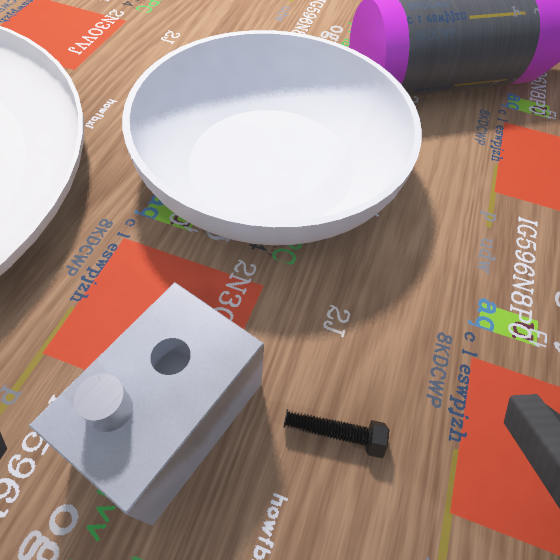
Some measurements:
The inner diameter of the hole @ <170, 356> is 1.4cm.
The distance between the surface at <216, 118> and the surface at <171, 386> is 19.3cm.
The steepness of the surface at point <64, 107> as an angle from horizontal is 31 degrees.
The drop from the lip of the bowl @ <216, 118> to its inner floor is 3.6cm.
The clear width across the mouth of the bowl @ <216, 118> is 15.0cm.
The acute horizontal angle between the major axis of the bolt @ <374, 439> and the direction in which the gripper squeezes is 14 degrees.
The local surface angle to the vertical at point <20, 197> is 77 degrees.
